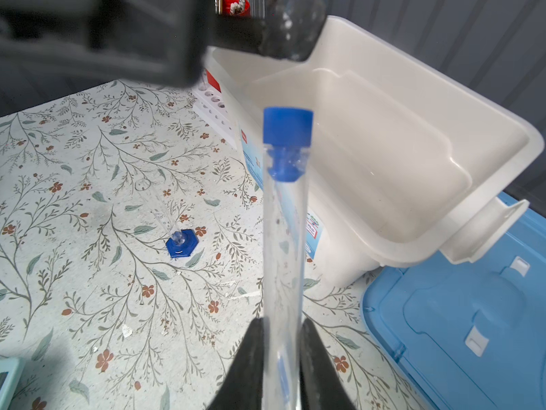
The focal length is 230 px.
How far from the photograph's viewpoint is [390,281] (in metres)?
0.304

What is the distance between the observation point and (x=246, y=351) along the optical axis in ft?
0.246

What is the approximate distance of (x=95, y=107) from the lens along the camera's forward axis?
0.502 meters

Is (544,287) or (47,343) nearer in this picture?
(47,343)

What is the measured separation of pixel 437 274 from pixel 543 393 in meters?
0.139

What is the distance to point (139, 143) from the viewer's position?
444mm

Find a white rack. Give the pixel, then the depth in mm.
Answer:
[215,106], 428 mm

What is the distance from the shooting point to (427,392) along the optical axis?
0.242m

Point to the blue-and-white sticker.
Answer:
(312, 228)

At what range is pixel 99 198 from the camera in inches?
14.92

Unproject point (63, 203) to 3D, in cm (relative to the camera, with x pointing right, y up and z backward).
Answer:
(-32.6, 0.3, -37.3)

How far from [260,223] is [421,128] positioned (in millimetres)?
261

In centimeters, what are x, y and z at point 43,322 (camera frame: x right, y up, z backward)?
(-27.0, -13.0, -28.5)

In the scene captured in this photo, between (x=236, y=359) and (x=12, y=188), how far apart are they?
20.52 inches

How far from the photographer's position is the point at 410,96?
0.300 meters

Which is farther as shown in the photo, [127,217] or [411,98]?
[127,217]

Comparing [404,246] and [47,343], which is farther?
[47,343]

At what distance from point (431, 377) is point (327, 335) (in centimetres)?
11.7

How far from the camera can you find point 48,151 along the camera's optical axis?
432 mm
